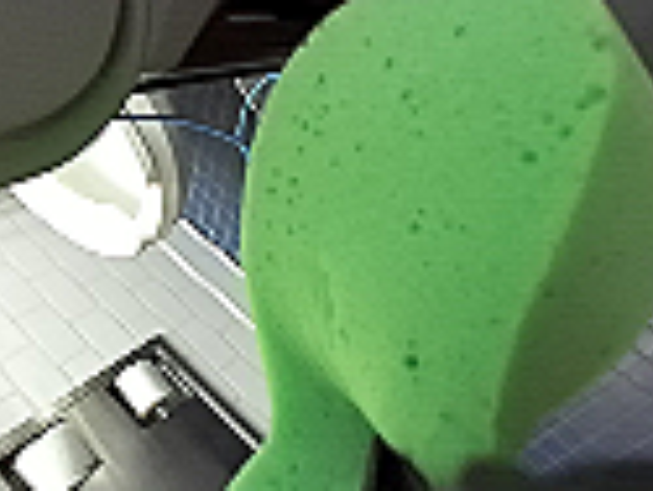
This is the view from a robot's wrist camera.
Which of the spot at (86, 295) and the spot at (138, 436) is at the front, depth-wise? Going with the spot at (138, 436).
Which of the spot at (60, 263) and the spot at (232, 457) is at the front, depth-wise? Going with the spot at (232, 457).
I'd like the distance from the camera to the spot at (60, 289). Maybe 115.2 centimetres.
